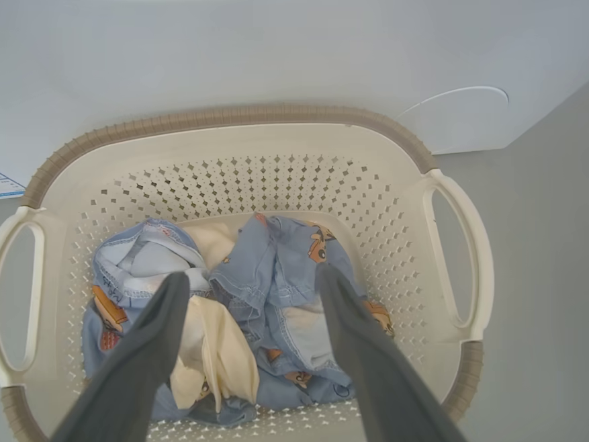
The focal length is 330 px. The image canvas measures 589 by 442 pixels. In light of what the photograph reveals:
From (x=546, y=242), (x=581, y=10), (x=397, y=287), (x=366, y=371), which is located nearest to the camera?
(x=366, y=371)

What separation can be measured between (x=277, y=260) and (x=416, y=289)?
0.354 feet

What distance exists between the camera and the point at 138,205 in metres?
0.281

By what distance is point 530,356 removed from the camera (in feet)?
1.086

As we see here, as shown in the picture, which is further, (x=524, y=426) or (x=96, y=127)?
(x=524, y=426)

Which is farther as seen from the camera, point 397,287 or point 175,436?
point 397,287

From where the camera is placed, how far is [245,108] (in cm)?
23.6

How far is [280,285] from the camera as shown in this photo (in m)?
0.267

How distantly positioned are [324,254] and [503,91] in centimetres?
19.5

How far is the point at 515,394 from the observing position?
319 mm

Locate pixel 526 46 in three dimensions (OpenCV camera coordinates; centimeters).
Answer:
(15.4, -11.6, 22.5)

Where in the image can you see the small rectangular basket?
[237,115]

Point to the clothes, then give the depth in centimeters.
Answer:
(277, 267), 27.3 centimeters

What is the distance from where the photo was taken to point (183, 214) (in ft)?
1.042

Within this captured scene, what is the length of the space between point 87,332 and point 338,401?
0.197 meters

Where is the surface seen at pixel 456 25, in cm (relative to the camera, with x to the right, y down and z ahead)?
(9.5, -11.5, 19.8)

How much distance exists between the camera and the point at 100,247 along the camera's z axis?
0.255 metres

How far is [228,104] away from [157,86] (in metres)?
0.049

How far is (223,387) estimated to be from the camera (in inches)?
9.02
